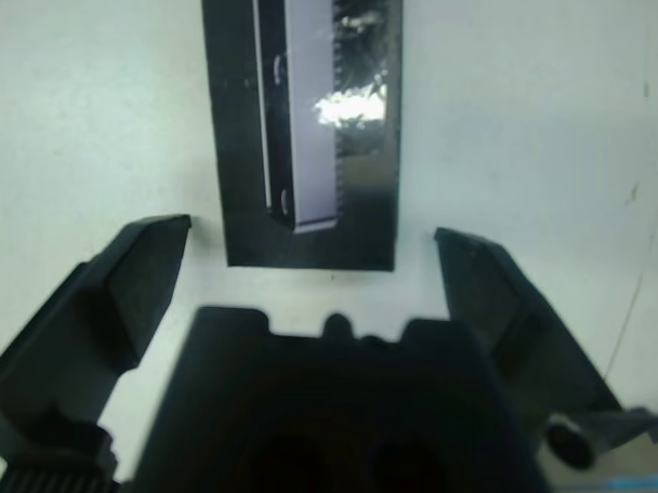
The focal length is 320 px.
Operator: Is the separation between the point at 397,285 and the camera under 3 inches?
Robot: No
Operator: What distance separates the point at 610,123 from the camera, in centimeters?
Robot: Maybe 15.2 centimeters.
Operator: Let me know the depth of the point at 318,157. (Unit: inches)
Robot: I'd estimate 4.2 inches.
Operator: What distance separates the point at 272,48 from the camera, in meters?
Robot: About 0.098 meters from the camera.
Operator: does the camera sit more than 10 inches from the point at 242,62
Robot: No
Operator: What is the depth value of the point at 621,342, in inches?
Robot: Roughly 7.1 inches from the viewpoint.
